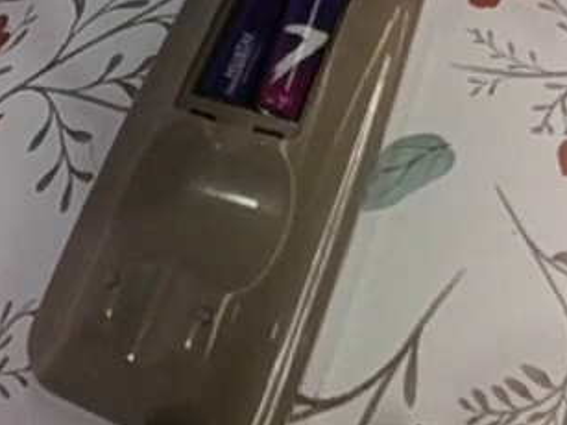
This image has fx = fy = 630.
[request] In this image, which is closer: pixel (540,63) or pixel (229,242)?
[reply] pixel (229,242)
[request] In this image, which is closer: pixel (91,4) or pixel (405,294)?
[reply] pixel (405,294)
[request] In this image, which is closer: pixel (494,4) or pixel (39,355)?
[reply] pixel (39,355)
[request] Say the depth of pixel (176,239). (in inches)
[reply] about 4.0 inches
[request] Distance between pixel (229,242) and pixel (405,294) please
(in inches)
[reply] about 1.4 inches
